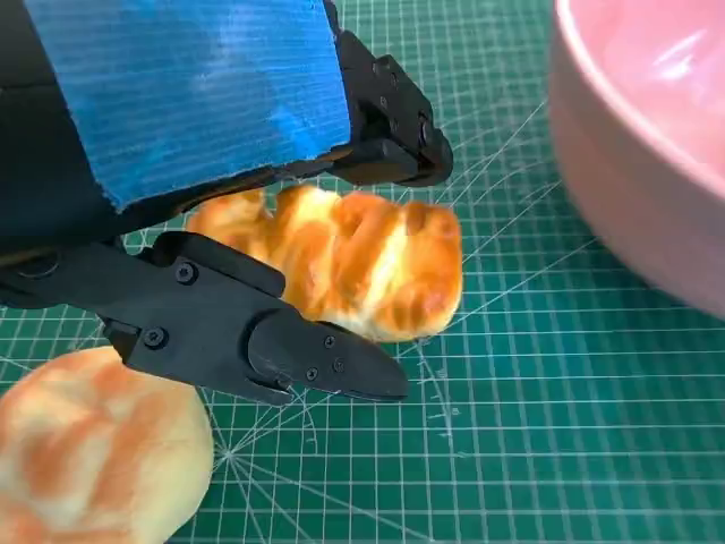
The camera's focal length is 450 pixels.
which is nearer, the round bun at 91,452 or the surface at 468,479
I'd say the round bun at 91,452.

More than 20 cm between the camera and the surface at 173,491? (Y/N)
N.

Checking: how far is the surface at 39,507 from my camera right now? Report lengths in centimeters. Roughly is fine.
Close to 12 cm.

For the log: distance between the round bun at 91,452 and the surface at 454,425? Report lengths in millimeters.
About 125 mm, straight-line.

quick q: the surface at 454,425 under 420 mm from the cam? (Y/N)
Y.

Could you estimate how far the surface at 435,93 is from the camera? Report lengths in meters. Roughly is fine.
About 0.26 m from the camera.

